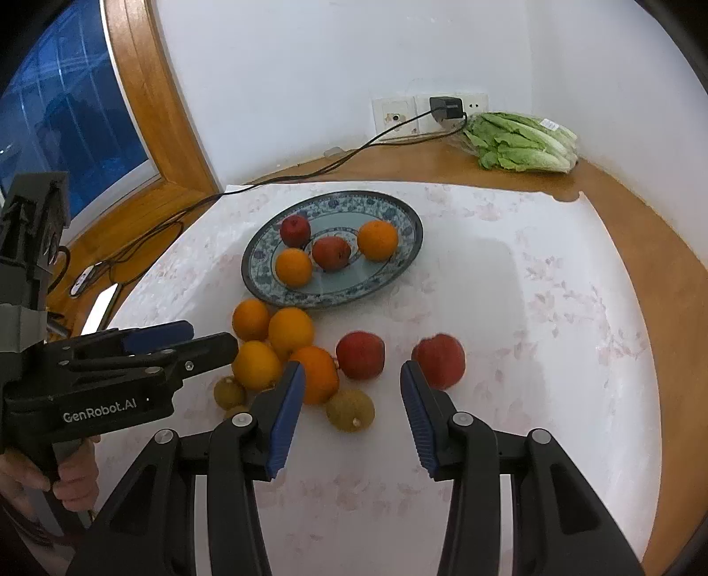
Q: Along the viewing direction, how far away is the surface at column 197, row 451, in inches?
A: 2.5
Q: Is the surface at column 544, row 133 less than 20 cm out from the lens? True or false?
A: false
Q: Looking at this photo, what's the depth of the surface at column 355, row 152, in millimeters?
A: 417
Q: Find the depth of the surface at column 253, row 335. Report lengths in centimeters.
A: 19.3
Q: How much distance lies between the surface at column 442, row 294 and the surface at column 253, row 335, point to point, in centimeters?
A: 14.8
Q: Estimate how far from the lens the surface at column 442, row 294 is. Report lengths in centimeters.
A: 20.7
